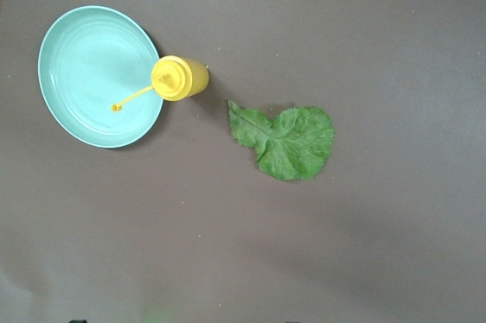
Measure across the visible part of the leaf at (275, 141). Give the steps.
Actual span ≈ 14.4 cm
Endpoints: (235, 138), (331, 146)
Apparent span = √((331 − 235)² + (146 − 138)²) = 96 px
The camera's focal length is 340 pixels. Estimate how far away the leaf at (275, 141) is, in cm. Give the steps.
Depth = focal length × actual span ÷ apparent span = 340 × 14.4 ÷ 96 = 51.0 cm
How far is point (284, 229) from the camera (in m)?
0.565
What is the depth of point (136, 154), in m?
0.556
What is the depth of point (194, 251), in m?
0.609
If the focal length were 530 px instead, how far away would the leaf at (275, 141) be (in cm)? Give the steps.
Depth = focal length × actual span ÷ apparent span = 530 × 14.4 ÷ 96 = 79.5 cm
